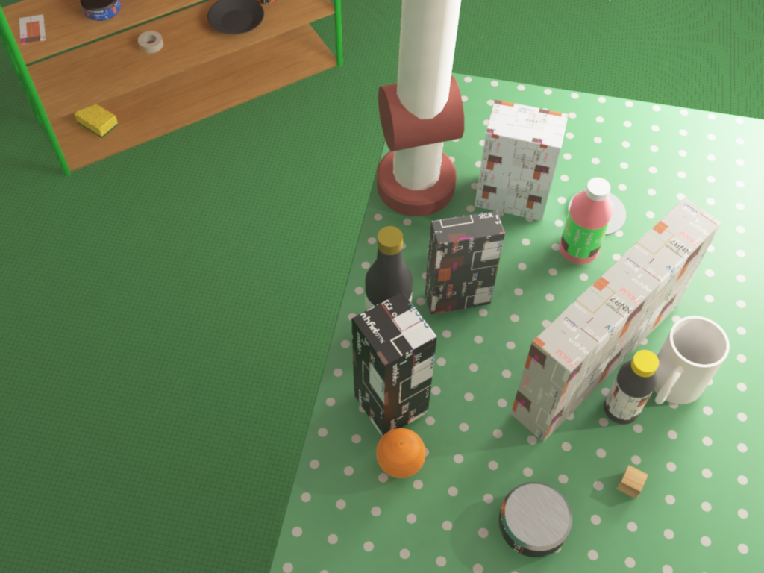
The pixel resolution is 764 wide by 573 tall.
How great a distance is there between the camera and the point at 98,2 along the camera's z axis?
6.899ft

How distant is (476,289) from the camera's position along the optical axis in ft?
4.166

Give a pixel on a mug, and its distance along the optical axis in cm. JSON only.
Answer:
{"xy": [694, 348], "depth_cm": 123.3}

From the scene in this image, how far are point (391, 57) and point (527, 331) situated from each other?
1.492 m

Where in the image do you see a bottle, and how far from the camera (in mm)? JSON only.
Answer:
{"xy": [632, 388], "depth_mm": 1136}

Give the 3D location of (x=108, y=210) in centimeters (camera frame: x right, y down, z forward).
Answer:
(-67.6, -18.9, 229.6)

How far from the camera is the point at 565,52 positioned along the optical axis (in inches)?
102.82

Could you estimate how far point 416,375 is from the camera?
1104 millimetres

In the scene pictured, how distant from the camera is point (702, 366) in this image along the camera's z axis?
1.142 metres

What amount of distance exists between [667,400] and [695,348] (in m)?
0.079

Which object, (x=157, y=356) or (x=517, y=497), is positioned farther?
(x=157, y=356)

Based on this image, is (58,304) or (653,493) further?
(58,304)

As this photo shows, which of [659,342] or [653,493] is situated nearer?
[653,493]

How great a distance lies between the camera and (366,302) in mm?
1193

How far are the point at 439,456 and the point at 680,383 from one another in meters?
0.322

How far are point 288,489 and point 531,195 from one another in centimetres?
88.7

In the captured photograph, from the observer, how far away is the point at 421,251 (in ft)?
4.460

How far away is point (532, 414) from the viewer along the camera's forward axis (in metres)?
1.172

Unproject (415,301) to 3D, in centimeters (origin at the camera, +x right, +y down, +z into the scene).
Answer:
(4.8, 2.2, 131.3)
